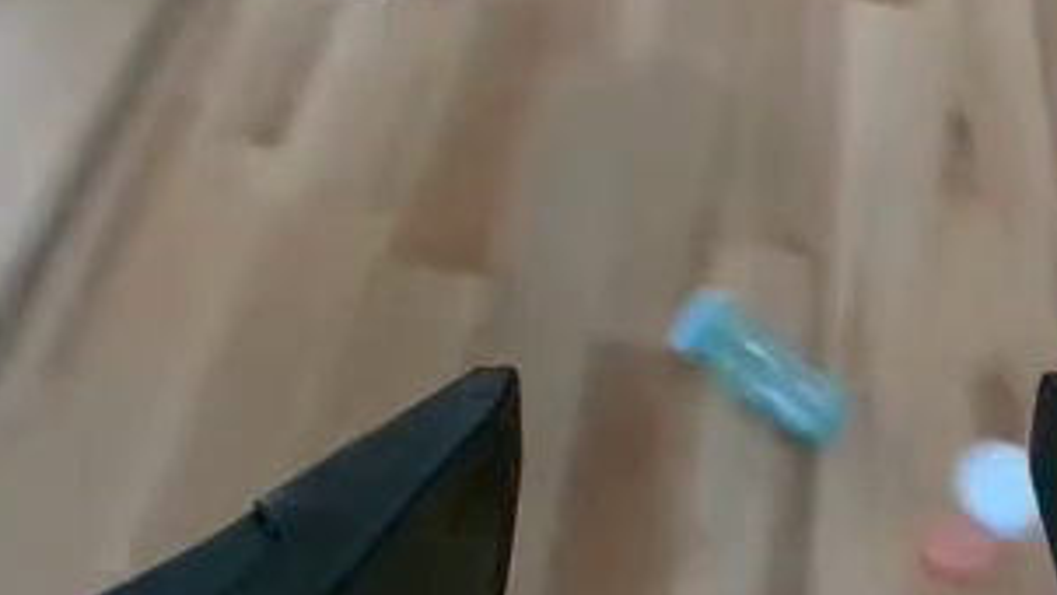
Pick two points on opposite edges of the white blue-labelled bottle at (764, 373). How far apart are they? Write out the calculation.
True size ~ 6.8 cm
Endpoints: (684, 312), (837, 429)
Size in the image = sqrt((837 - 684)**2 + (429 - 312)**2) = 193 px
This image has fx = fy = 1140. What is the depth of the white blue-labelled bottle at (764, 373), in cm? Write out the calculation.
Depth = focal length * true size / size in the image = 1140 * 6.8 / 193 = 40.2 cm
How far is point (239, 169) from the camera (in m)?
0.450
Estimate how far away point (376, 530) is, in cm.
7.1
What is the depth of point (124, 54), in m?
0.288
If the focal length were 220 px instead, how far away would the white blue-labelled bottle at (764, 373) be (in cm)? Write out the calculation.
Depth = focal length * true size / size in the image = 220 * 6.8 / 193 = 7.8 cm
